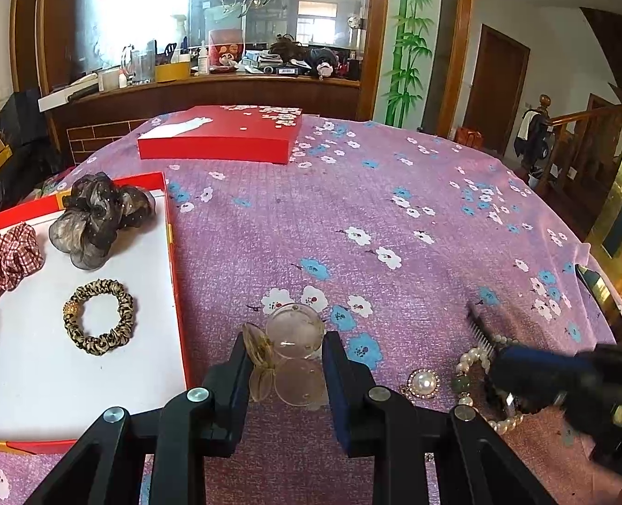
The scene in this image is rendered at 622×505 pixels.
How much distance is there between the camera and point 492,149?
3.710 metres

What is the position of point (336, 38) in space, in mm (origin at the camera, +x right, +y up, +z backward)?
(94, 669, -703)

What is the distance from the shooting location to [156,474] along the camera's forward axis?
42 millimetres

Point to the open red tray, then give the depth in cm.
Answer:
[145,296], 17.4 cm

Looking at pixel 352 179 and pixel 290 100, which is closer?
pixel 352 179

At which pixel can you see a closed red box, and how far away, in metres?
[222, 135], 0.361 metres

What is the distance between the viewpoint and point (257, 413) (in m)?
0.131

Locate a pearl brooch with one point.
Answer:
(424, 382)

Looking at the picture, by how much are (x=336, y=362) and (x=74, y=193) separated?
261 mm

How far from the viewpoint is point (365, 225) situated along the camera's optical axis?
0.278 m

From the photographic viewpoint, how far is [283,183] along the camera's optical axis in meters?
0.330

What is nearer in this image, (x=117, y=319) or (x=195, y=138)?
(x=117, y=319)

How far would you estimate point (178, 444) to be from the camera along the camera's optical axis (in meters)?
0.052

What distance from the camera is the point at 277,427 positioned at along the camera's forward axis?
12.6 centimetres

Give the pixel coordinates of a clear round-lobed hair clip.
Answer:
(294, 355)

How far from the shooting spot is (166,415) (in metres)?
0.062

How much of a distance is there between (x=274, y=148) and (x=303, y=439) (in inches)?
13.52

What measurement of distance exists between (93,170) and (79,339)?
33.3 cm

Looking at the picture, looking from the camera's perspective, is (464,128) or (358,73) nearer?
(358,73)

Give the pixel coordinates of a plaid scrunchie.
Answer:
(4, 263)

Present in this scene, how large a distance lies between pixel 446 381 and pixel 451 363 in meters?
0.016

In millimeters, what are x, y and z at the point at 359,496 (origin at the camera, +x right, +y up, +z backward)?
(27, -118, -100)

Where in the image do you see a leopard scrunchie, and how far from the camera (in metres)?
(99, 317), 0.149 metres
